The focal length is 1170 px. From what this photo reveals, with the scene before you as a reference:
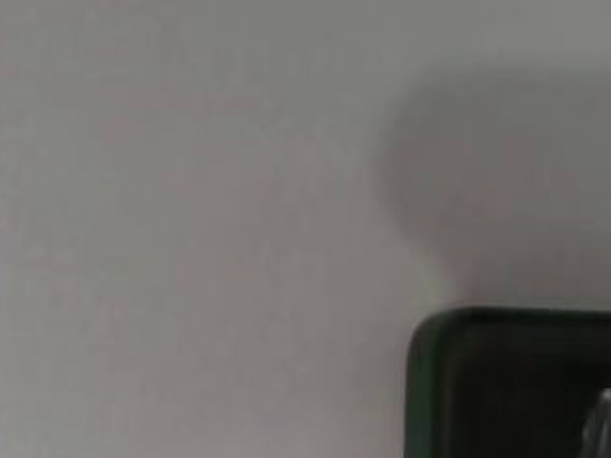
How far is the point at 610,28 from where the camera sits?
247mm

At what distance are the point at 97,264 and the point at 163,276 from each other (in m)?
0.012

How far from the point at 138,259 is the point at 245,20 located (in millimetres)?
51

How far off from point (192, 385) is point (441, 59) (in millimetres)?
82

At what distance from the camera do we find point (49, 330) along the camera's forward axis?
0.217 meters

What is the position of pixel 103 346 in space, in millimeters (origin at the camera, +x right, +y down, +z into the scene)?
(-37, 22, 218)

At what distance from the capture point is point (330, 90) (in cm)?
23.3

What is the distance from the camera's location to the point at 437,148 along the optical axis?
236 millimetres

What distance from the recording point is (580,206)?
9.44 inches

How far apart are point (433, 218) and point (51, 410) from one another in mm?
81

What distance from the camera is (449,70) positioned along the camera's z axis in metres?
0.238

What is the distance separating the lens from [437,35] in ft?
0.784

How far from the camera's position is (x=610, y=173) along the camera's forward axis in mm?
242

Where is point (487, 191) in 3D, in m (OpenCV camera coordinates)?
(0.037, -0.008, 0.237)

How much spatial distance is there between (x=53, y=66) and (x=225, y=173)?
0.120 ft

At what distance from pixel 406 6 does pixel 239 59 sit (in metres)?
0.036

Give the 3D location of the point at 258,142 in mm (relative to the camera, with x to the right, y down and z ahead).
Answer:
(-9, -17, 229)

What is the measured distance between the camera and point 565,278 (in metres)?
0.237
